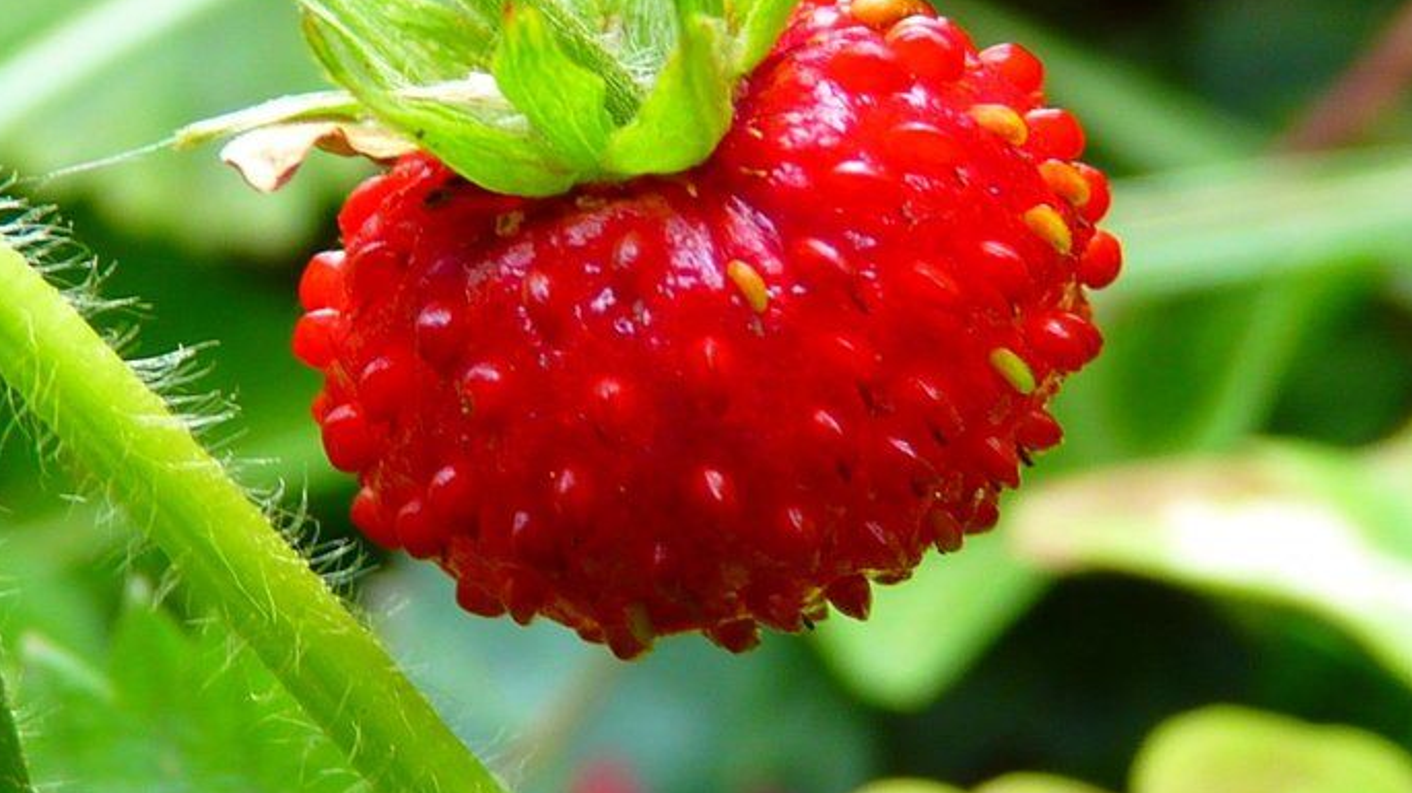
**Question:** Distance of the wild strawberry at pixel column 691, row 266 from the lens? Answer in centimeters.
**Answer:** approx. 6.2 cm

